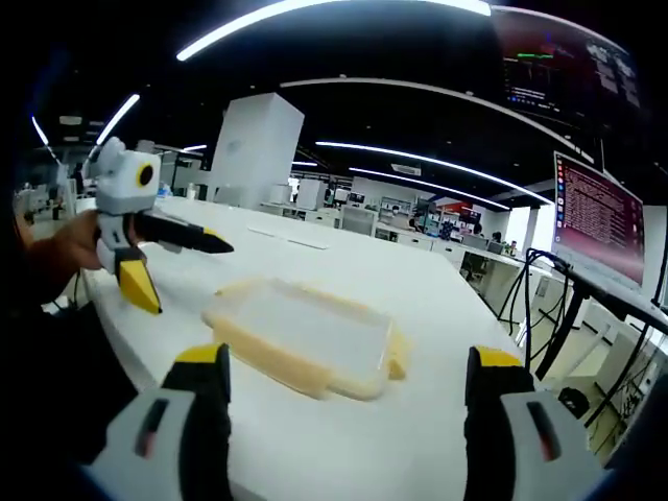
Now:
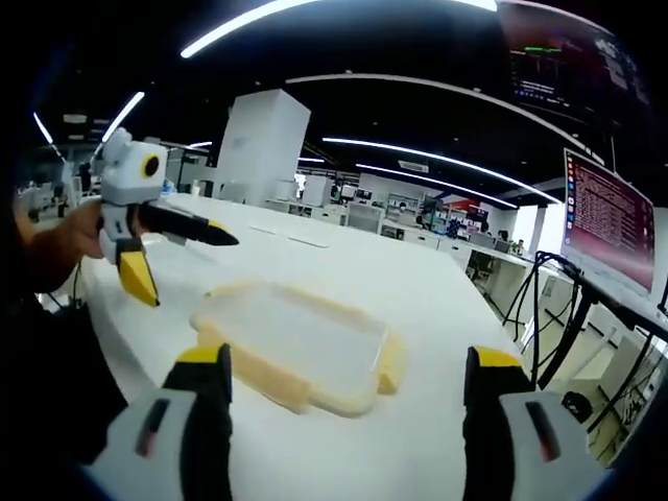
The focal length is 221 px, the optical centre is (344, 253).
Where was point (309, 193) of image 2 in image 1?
[303, 197]
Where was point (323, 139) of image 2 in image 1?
[316, 143]
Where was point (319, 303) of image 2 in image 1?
[326, 299]
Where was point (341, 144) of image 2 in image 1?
[335, 148]
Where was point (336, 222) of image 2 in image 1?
[331, 225]
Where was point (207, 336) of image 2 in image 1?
[221, 331]
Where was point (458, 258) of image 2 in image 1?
[452, 260]
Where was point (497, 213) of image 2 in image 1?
[489, 215]
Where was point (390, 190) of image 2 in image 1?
[383, 193]
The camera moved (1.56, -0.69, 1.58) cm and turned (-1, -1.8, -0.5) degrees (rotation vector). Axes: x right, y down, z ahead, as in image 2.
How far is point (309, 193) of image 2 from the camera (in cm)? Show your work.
Same point in image 1: (303, 197)
Lens distortion: small
Without the rotation = (303, 197) rotated by (1, 1.8, 0.5) degrees = (310, 193)
Disparity in x = 310 - 309 = 1 px, too small to triangulate
Depth ≈ 280.9 cm
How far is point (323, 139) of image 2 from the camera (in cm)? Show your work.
Same point in image 1: (316, 143)
Lens distortion: too large to triangulate
Depth ≈ 486.1 cm
